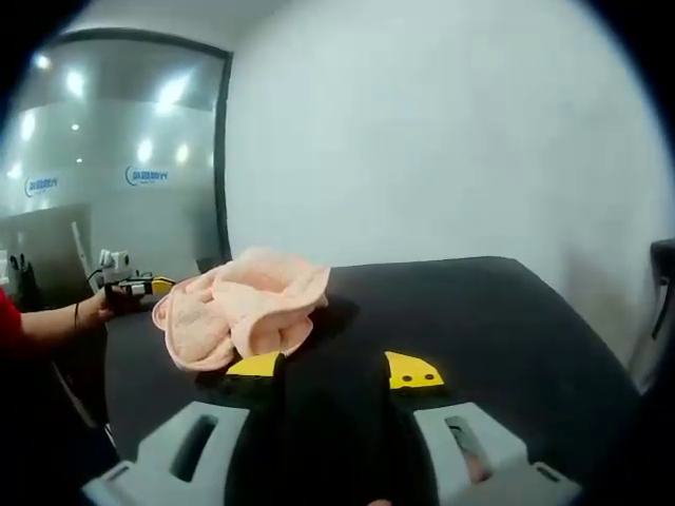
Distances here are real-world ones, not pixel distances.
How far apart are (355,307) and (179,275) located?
1.052 m

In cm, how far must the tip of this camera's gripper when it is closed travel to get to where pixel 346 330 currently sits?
10.3

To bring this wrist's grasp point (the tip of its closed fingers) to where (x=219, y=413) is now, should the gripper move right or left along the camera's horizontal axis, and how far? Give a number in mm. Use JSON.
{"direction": "left", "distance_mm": 51}

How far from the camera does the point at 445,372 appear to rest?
132 millimetres

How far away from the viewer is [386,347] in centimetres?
18.0

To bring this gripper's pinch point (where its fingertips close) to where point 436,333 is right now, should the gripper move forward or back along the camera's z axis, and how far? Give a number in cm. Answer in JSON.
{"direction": "forward", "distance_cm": 6.7}

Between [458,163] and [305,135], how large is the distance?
561 mm

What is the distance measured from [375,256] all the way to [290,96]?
769 millimetres

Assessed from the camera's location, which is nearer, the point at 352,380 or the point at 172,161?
the point at 352,380

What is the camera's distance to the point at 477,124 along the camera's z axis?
0.433m

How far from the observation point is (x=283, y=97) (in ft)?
2.648

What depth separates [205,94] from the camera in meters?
0.957

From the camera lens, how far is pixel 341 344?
0.652 feet

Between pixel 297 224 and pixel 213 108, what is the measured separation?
41.01 inches

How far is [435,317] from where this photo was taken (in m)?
0.232

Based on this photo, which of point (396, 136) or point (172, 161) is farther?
point (172, 161)

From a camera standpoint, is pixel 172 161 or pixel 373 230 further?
pixel 172 161

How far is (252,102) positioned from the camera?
931mm

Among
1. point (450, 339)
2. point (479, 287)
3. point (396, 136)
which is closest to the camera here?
point (450, 339)

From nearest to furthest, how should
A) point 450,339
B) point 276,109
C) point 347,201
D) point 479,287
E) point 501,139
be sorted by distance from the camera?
1. point 450,339
2. point 479,287
3. point 501,139
4. point 347,201
5. point 276,109

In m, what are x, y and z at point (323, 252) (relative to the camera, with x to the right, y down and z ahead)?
(-0.048, 0.003, 0.798)

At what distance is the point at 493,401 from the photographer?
3.37 inches

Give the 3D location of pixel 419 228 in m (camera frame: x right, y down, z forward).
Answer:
(0.231, -0.066, 0.594)

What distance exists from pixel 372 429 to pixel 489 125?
25.87 inches

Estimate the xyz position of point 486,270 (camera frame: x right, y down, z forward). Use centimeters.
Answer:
(30.9, 3.9, 38.3)

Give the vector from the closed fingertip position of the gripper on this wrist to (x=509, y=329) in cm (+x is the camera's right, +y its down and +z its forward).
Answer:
(15.7, 2.0, 3.1)

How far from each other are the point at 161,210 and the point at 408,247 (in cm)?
111.9
